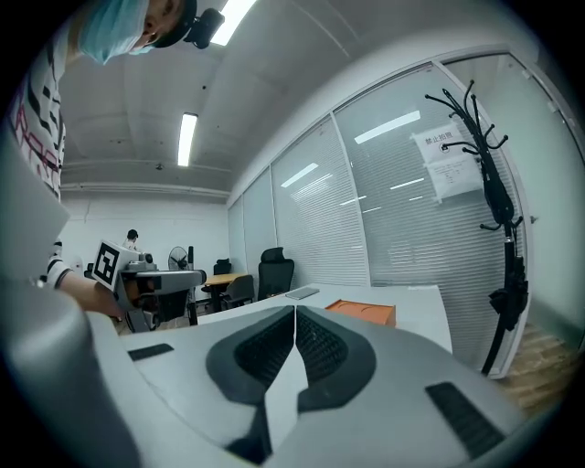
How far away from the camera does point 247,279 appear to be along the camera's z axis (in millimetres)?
2030

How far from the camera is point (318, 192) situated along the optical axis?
127.6 centimetres

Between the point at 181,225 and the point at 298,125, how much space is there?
3.42 meters

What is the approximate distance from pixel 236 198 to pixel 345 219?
268.2 centimetres

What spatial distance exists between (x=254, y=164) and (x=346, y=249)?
2.22 metres

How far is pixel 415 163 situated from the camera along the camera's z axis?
66.7 cm

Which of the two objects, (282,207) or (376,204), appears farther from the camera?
(282,207)

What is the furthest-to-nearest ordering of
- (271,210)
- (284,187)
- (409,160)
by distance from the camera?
(271,210) > (284,187) > (409,160)

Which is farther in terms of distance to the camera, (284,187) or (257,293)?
(257,293)

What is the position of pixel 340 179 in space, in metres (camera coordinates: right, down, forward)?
(0.392, -0.482, 1.096)

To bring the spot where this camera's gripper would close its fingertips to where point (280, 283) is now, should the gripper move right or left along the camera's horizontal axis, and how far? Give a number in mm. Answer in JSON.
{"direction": "left", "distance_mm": 146}

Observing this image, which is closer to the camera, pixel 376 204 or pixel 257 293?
pixel 376 204

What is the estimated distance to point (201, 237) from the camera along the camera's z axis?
3158 millimetres

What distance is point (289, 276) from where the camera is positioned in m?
1.39

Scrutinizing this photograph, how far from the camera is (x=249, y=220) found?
2425 mm

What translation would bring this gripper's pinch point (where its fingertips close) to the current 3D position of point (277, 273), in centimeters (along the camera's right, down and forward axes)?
(-18.0, 36.1, 136.8)

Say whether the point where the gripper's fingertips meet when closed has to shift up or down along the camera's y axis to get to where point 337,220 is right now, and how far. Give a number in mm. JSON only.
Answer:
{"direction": "up", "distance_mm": 182}

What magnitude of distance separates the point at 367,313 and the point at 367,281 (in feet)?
1.90

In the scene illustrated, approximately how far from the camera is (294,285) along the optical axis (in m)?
1.54

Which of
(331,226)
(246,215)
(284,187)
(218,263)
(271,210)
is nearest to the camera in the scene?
(331,226)

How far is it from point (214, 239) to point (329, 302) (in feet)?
11.40

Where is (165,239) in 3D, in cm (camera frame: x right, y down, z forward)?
(-312.5, 7.2, 264.1)

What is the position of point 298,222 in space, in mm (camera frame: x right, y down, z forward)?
(43, -146, 1484)

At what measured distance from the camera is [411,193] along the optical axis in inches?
28.00

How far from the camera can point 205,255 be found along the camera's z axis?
3.14 metres

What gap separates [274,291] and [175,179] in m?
3.77

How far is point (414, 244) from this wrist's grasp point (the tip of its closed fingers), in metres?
0.98
